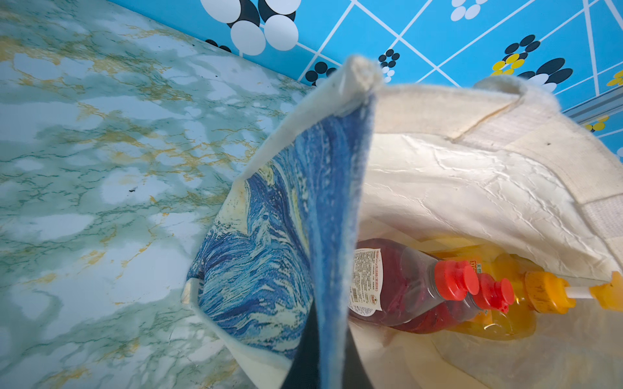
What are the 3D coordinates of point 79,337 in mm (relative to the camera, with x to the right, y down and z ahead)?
(-216, 129, 195)

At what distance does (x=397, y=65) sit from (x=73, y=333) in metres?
0.560

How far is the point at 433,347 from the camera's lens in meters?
0.320

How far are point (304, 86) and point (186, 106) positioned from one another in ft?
0.725

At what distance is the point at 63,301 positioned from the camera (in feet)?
0.644

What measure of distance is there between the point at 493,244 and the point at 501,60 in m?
0.377

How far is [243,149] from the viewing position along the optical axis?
12.93 inches

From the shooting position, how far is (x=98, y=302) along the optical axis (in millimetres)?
207

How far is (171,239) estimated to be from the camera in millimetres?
250

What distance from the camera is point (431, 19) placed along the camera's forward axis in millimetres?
359

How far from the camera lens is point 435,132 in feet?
0.357

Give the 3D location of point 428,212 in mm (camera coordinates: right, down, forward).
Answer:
(129, 34, 263)

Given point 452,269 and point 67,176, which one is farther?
point 67,176

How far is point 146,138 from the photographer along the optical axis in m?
0.269

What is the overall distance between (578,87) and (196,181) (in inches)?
31.53

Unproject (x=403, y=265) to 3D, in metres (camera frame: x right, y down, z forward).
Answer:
(0.084, 0.081, 0.226)

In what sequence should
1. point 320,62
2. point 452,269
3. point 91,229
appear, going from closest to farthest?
point 452,269, point 91,229, point 320,62

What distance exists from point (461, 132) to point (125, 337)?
320 mm

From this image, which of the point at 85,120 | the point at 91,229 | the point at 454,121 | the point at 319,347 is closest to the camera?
the point at 319,347

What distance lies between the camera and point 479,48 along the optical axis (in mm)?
410

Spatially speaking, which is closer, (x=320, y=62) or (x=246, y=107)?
(x=246, y=107)

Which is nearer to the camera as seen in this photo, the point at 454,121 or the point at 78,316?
the point at 454,121

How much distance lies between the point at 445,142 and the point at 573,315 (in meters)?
0.258
